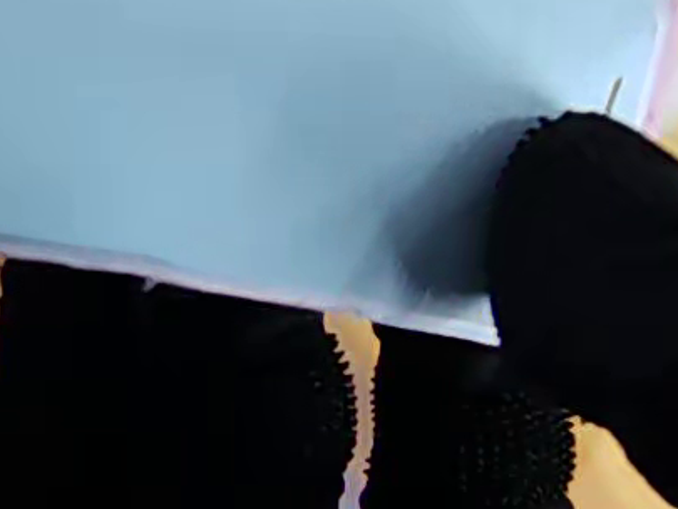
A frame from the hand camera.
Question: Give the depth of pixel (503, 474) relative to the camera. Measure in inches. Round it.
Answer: 4 inches.

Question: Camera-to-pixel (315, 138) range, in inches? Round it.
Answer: 4 inches.

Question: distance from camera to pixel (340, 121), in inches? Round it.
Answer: 4 inches.

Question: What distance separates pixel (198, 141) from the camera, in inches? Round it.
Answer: 3 inches.

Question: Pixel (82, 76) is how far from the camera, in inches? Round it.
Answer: 3 inches.

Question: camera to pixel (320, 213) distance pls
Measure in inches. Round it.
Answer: 4 inches.

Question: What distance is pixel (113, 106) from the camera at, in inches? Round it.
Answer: 3 inches.

